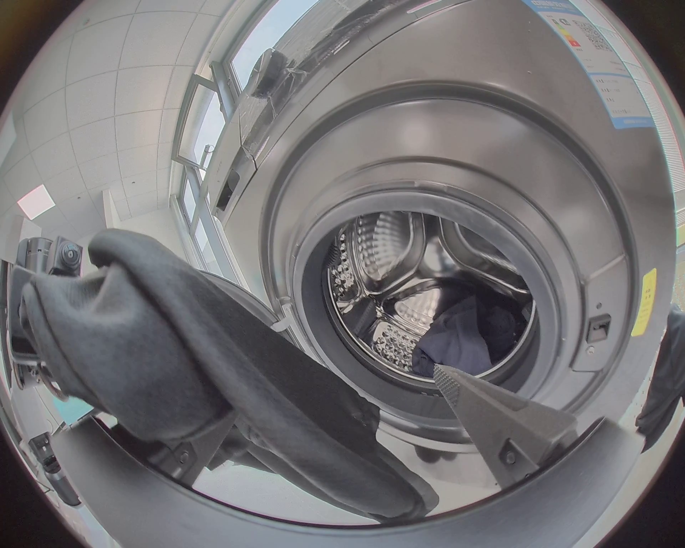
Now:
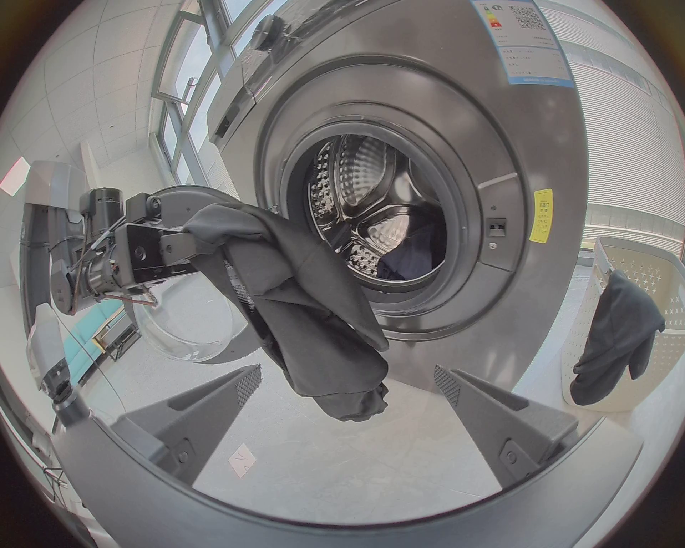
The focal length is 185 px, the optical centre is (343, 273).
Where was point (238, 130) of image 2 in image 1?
[240, 202]
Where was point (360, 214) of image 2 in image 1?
[386, 289]
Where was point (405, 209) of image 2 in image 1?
[438, 281]
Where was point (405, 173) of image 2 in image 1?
[435, 238]
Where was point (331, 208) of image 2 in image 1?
[352, 284]
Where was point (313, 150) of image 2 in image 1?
[335, 230]
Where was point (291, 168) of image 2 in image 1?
[308, 253]
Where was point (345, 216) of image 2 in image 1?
[367, 292]
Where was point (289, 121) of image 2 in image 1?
[300, 191]
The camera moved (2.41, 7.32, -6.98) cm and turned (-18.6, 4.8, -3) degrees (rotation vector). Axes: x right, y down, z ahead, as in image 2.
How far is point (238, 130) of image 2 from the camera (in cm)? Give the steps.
Match in image 1: (240, 202)
Lens distortion: too large to triangulate
Estimated depth ≈ 26.3 cm
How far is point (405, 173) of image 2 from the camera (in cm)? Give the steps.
Match in image 1: (435, 238)
Lens distortion: too large to triangulate
Estimated depth ≈ 42.2 cm
